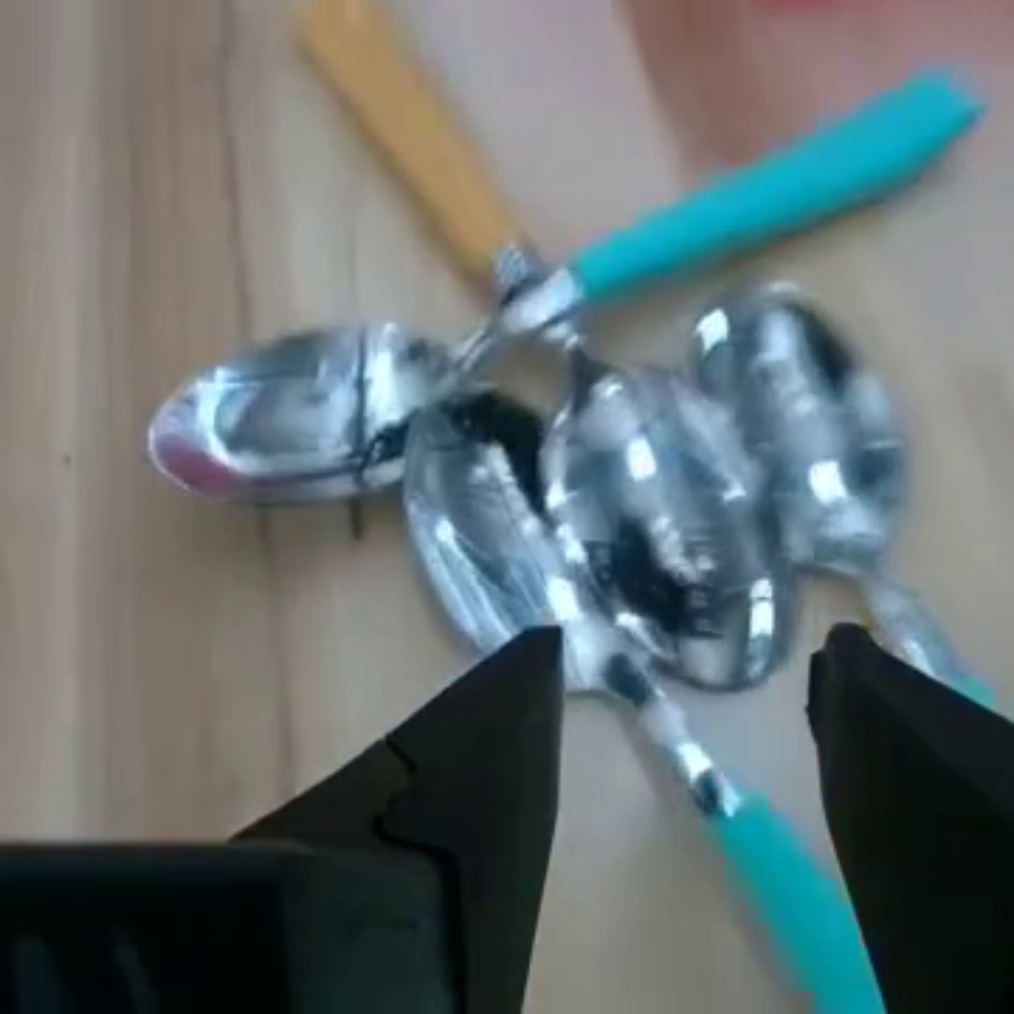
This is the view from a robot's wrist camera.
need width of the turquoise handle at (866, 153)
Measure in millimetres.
17
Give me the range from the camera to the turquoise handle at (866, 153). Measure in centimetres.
20.9
